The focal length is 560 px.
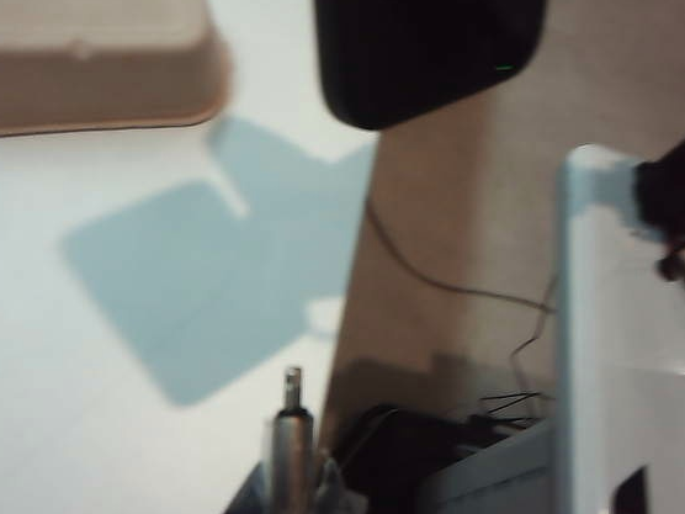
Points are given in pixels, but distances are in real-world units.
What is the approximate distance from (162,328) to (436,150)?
4.213 feet

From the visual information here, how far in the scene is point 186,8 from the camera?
0.36 metres

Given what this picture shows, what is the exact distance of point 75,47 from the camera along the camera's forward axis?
32.5 cm

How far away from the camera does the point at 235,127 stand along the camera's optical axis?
0.39 meters

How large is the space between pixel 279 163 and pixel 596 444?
28.6 centimetres

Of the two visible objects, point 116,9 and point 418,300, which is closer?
point 116,9

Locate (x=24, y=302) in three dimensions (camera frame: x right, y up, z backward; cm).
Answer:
(-17.2, -2.5, -30.5)

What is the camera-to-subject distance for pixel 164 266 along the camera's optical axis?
33.6 cm

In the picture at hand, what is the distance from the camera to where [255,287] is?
346 millimetres

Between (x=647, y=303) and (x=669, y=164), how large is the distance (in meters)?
0.11

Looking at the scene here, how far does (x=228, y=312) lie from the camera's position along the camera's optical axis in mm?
335

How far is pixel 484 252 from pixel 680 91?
44.76 inches

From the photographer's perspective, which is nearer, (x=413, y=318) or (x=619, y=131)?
(x=413, y=318)

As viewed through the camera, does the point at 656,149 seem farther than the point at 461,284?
Yes

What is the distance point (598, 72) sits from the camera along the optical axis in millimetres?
1876

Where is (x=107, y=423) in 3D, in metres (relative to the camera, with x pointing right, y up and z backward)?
(-0.121, -0.086, -0.291)

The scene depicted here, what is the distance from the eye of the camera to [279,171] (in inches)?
15.27

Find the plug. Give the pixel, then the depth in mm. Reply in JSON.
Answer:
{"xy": [292, 438], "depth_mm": 88}
